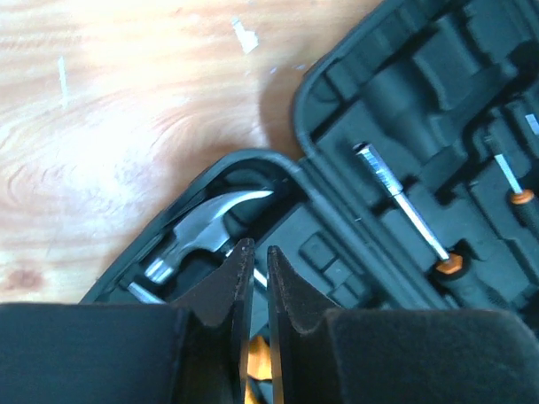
Q: Lateral shift needed to align the end effector with the hammer (centimeters)?
A: 3.0 to the left
Q: What about the screwdriver at (456, 275), within 7.3 cm of the jaw tips? Answer yes or no.
A: No
Q: Which way is the case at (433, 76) from the fingertips, left or right, and how far (centimeters)?
A: 9.2 to the right
Q: Report the distance the hammer lies ahead of the fingertips along the gripper's heading. [centimeters] Digits only.
A: 2.0
